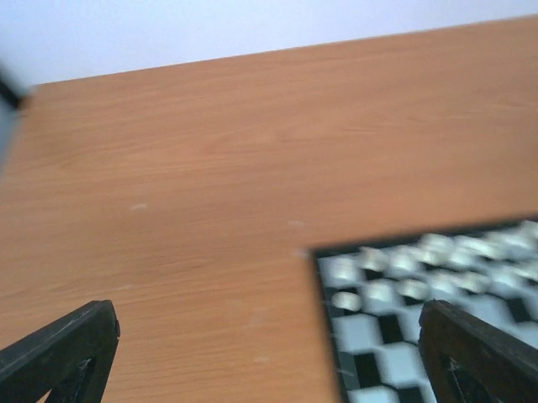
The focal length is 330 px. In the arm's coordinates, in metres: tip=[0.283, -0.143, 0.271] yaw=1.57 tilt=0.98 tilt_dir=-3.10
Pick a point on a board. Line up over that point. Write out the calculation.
Board: at (481, 268)
Where the gripper would land: (283, 377)
Error right in the image ≈ 0.208 m
Error up in the image ≈ 0.099 m
Image right, in the arm's axes = (cos(yaw), sin(yaw)) = (cos(1.57), sin(1.57)) = (0.001, 1.000)
Image up, in the arm's axes = (-sin(yaw), cos(yaw)) = (-1.000, 0.001)
Move = error right × image right + error up × image up = 0.208 × (0.001, 1.000) + 0.099 × (-1.000, 0.001) = (-0.099, 0.208) m
Goal = tip + move = (0.283, -0.143) + (-0.099, 0.208) = (0.184, 0.065) m
Length of the move = √((-0.099)² + 0.208²) = 0.230 m
Lined up before the move (within 0.02 m)? 0.230 ≥ 0.02, so no
